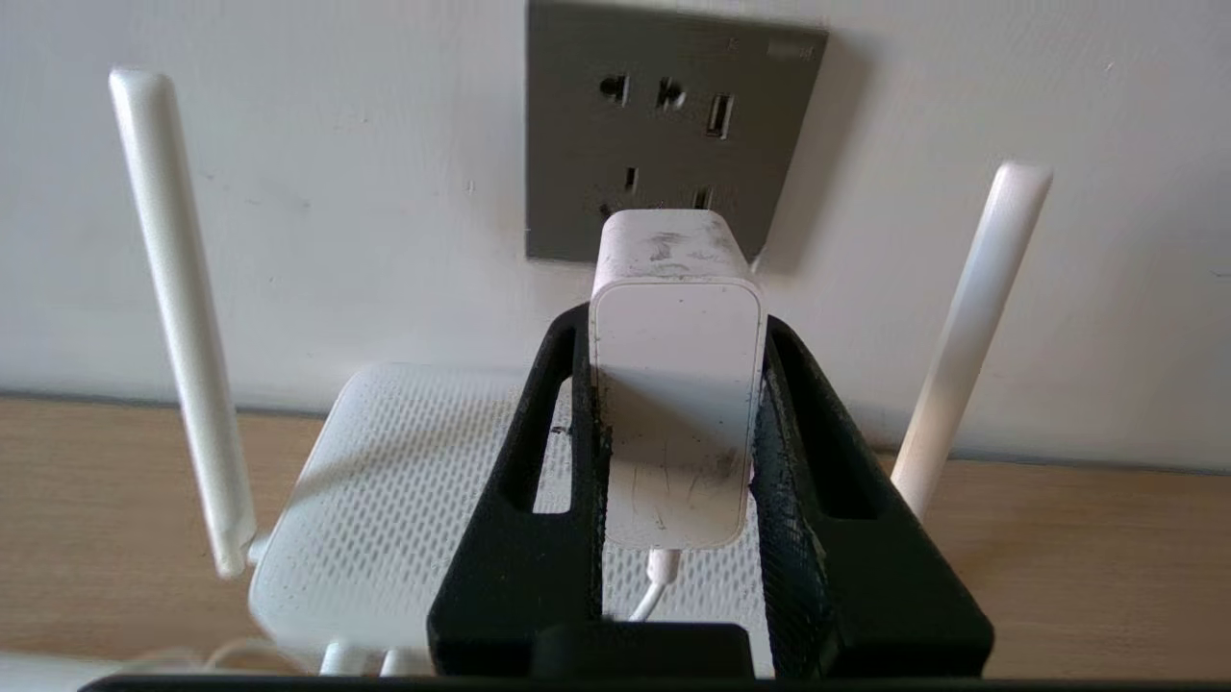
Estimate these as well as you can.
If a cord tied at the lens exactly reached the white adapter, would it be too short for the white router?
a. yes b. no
a. yes
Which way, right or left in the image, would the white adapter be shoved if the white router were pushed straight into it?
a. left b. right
b. right
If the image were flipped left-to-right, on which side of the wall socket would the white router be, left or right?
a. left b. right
b. right
